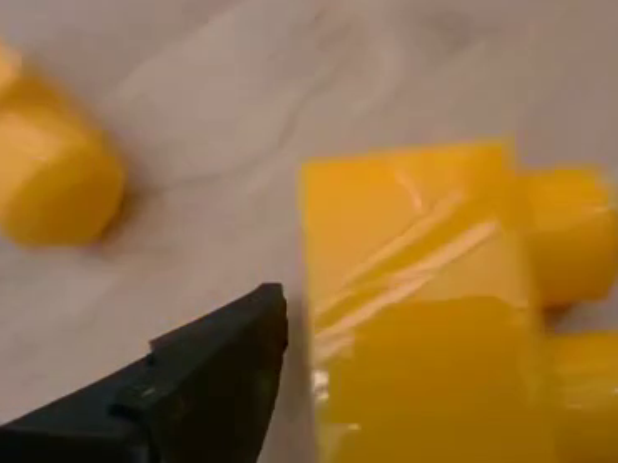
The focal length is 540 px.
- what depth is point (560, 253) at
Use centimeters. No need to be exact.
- It's about 9 centimeters away.
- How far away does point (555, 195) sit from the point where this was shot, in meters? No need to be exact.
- Estimated at 0.09 meters.
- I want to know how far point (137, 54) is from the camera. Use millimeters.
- It's roughly 148 millimeters from the lens.
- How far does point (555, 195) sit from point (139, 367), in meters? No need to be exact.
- It comes to 0.07 meters.
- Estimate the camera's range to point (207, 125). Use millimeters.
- It's about 139 millimeters away.
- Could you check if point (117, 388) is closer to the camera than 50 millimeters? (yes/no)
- No.
